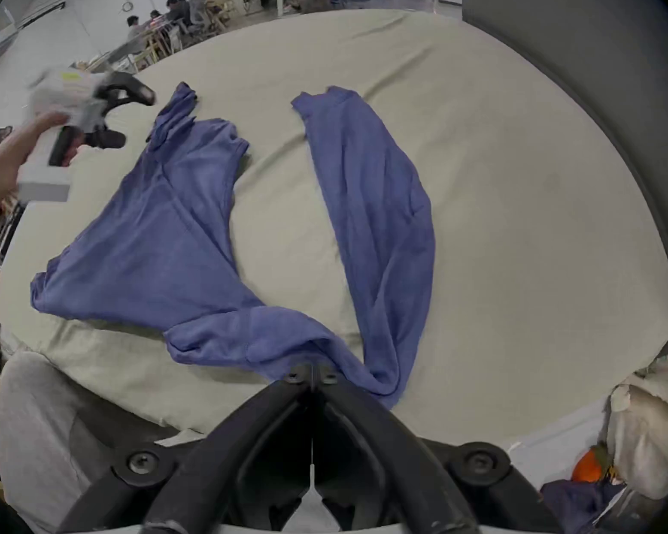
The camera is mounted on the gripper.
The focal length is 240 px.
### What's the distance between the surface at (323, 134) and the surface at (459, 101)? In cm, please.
roughly 23.1 centimeters

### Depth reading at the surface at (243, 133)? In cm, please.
roughly 29.4 centimeters

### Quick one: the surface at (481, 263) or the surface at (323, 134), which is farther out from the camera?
the surface at (323, 134)

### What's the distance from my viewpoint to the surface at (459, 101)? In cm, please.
roughly 29.0 centimeters

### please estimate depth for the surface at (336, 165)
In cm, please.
roughly 24.3 centimeters

